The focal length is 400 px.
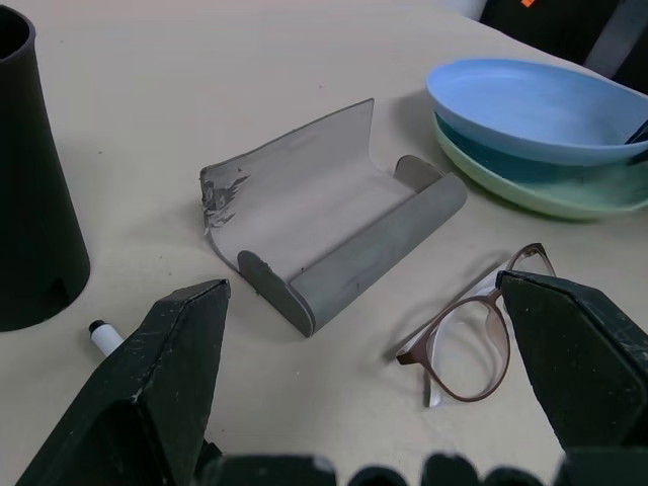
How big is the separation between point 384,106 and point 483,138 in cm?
11.2

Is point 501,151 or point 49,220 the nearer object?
point 49,220

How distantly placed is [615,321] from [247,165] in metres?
0.175

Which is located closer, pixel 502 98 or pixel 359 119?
pixel 359 119

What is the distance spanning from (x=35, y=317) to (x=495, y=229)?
267mm

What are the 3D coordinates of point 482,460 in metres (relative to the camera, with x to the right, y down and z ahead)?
(0.067, 0.091, 0.167)

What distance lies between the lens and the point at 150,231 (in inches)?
8.79

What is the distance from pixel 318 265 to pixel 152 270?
86 millimetres

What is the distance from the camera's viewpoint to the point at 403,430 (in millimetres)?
171

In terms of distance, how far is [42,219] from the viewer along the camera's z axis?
150 mm

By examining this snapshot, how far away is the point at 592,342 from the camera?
0.069 meters

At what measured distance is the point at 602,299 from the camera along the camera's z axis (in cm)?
7.6

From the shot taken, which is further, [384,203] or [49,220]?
[384,203]

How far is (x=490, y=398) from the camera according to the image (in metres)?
0.187

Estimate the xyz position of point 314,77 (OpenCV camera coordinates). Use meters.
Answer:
(-0.009, -0.165, 0.390)

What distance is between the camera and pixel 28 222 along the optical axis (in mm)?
145

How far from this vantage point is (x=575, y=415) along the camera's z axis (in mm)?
74
